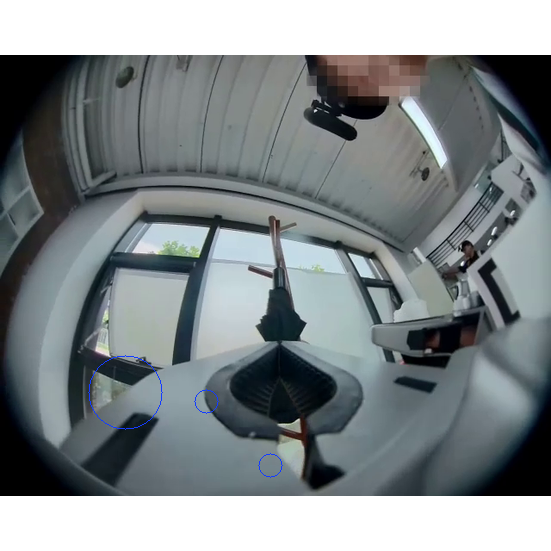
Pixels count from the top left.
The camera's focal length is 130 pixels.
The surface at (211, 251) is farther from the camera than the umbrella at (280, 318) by 85.5 cm.
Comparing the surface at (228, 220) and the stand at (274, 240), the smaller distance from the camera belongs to the stand at (274, 240).
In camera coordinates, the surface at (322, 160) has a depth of 116.6 cm.
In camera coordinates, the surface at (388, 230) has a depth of 204.1 cm.
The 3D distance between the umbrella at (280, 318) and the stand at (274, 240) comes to 28.8 cm.
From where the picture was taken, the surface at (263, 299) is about 102.4 cm away.
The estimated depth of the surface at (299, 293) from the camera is 115.9 cm.
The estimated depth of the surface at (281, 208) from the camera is 137.2 cm.
